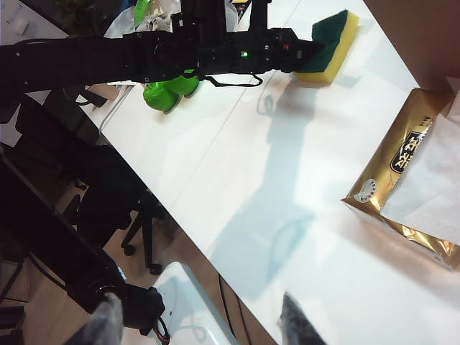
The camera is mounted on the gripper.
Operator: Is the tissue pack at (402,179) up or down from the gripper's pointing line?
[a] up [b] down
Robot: b
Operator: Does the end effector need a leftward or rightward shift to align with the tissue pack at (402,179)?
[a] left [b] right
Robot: b
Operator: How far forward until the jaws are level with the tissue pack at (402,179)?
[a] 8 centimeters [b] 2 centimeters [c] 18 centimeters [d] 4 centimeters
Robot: c
